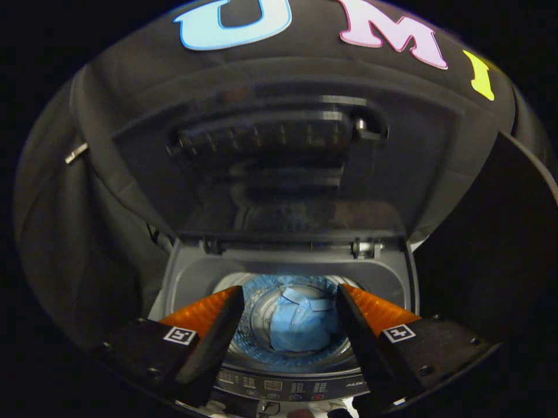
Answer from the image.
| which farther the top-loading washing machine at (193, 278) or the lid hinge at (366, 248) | top-loading washing machine |
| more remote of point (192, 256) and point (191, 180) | point (192, 256) |
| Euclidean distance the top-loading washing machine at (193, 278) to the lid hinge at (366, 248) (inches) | 11.1 |
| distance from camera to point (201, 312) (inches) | 3.9 |
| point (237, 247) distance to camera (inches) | 11.4 |
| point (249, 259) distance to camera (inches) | 10.9 |
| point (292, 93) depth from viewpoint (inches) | 4.3 |
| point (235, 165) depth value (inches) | 6.5 |
